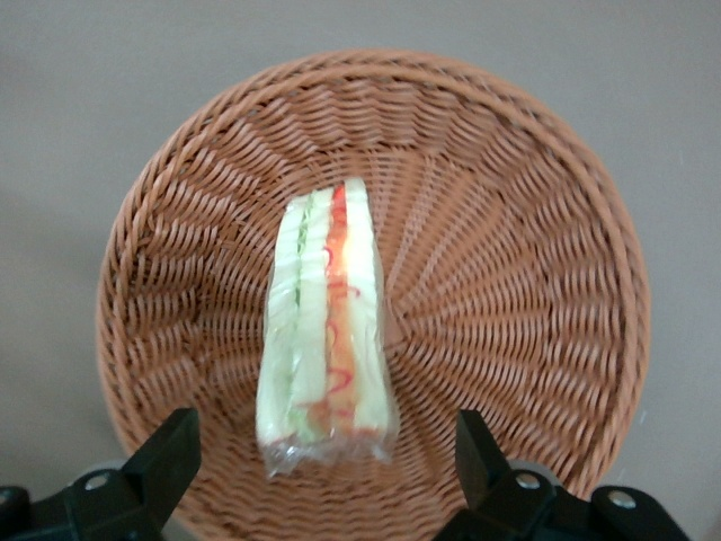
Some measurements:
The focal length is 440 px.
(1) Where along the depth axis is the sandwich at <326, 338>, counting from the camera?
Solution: 17.3 cm
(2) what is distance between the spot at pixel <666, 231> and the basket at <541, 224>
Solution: 9.4 cm
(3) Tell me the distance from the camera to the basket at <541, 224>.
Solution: 25.9 cm
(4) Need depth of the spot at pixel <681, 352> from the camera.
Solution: 29.0 cm
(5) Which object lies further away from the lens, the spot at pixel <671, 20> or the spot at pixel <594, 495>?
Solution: The spot at pixel <671, 20>
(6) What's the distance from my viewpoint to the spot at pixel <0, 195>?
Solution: 27.4 cm
